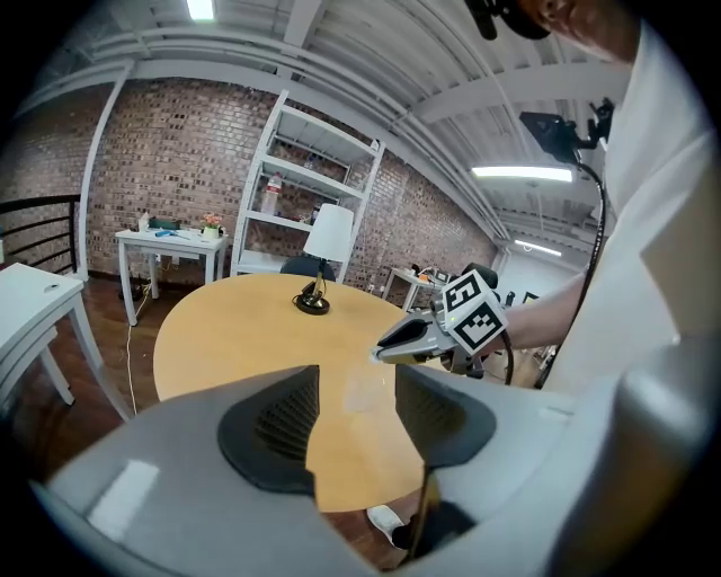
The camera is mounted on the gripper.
[request] What's the distance to the cup near (364, 390) from the camera position? In metres, please.
[reply] about 0.3 m
[request] Looking at this photo, would you say the point at (267, 311) is nearer to the camera than the point at (406, 191)? Write 1 for yes and 0 for no.
[reply] 1
[request] Which has the larger depth value, the point at (455, 318) or the point at (444, 243)?
[reply] the point at (444, 243)
[request] How far is it from the point at (267, 311) over to the point at (406, 191)? In metres, please.
[reply] about 2.7 m
[request] depth from camera for the point at (268, 210)
In metres, please.
[reply] about 1.1 m
[request] Estimate the depth separation of the point at (450, 189) relative to the point at (301, 267). In metres, please.
[reply] about 1.6 m
